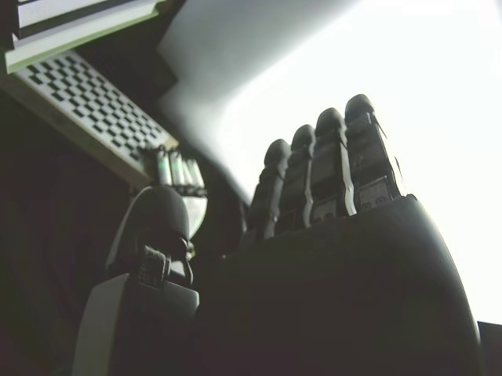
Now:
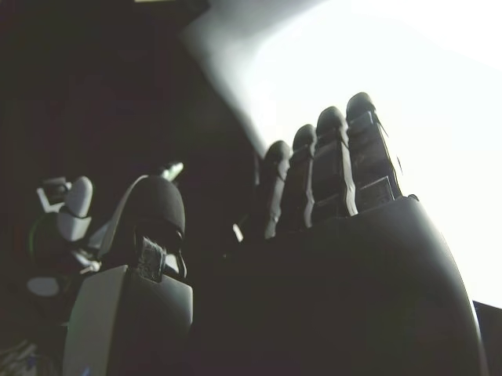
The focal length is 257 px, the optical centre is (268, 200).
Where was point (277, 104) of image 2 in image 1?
[250, 154]
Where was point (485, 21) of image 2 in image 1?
[408, 63]
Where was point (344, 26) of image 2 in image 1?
[293, 82]
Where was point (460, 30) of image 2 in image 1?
[390, 73]
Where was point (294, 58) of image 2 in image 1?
[257, 113]
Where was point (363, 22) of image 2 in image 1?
[308, 77]
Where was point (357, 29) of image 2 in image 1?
[304, 84]
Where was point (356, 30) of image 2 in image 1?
[303, 84]
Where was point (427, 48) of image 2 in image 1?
[366, 91]
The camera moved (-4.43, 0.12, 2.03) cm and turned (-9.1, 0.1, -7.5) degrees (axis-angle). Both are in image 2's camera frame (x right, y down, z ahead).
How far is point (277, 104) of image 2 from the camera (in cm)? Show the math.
Match in image 1: (250, 154)
Lens distortion: small
Without the rotation = (250, 154) rotated by (9.1, -0.1, 7.5) degrees = (258, 108)
Disparity in x = 258 - 277 = -19 px
Pixels from centre = 258 - 268 = -10 px
Depth = (focal length × move right - pixels from centre × move ahead) / disparity = (257 × (-4.43) - (-10) × 2.03) / (-19) = (-1138.51 - (-20.3)) / (-19) = -1118.21 / (-19) = 58.9 cm
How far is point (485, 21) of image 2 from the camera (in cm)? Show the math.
Match in image 1: (408, 63)
Lens distortion: too large to triangulate
Estimated depth ≈ 31.0 cm
